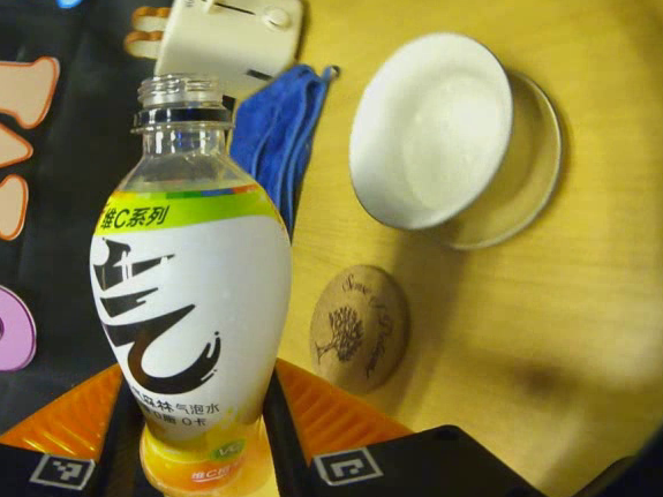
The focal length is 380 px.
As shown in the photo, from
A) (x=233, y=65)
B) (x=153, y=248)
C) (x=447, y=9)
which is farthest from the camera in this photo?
(x=233, y=65)

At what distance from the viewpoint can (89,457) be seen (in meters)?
0.066

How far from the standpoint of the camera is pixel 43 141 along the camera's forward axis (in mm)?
434

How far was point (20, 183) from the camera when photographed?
1.394 feet

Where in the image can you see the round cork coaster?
(359, 326)

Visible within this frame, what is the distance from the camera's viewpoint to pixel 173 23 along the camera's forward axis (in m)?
0.278

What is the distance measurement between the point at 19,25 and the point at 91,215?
435 mm

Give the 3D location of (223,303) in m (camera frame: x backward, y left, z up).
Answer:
(-0.089, 0.027, -0.016)

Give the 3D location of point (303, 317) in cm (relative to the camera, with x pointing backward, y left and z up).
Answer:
(-27.3, 1.8, -5.9)

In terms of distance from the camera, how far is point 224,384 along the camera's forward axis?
0.320 ft

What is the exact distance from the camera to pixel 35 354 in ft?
1.597

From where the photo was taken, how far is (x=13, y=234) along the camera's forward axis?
434 millimetres

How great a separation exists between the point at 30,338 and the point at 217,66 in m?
0.606

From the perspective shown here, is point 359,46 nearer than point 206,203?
No

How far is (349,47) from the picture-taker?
0.271 m

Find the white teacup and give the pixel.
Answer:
(429, 129)

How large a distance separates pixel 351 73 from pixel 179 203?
24.0cm

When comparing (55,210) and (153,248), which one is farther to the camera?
(55,210)

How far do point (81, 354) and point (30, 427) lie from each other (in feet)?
2.003
